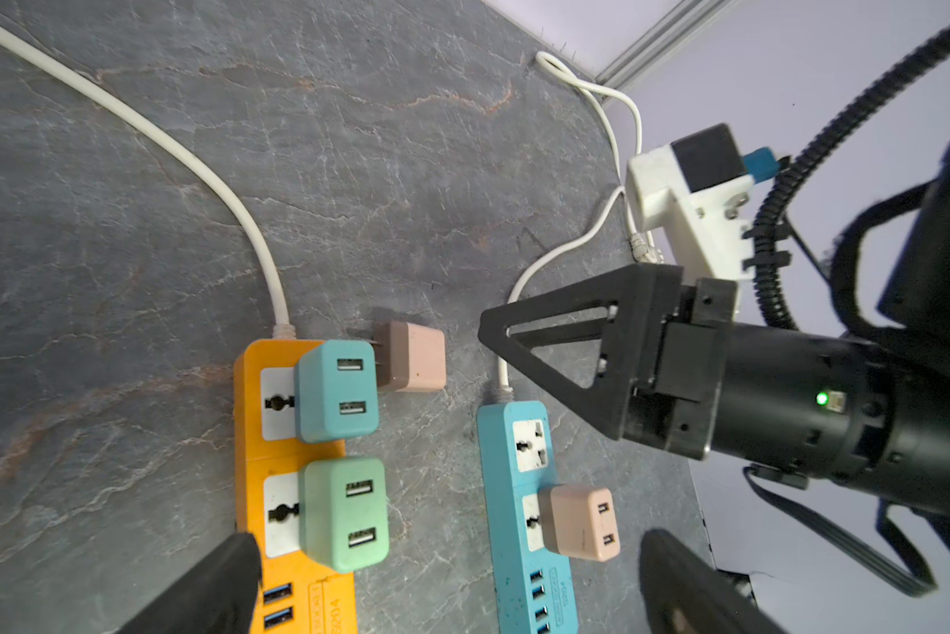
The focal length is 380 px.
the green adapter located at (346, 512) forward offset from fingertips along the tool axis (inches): 2.0
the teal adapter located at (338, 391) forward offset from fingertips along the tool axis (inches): 3.1
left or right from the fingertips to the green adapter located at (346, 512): left
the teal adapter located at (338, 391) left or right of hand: left
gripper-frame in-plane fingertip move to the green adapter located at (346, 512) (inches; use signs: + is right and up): [-1.5, -1.7]
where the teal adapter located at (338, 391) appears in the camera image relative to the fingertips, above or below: above
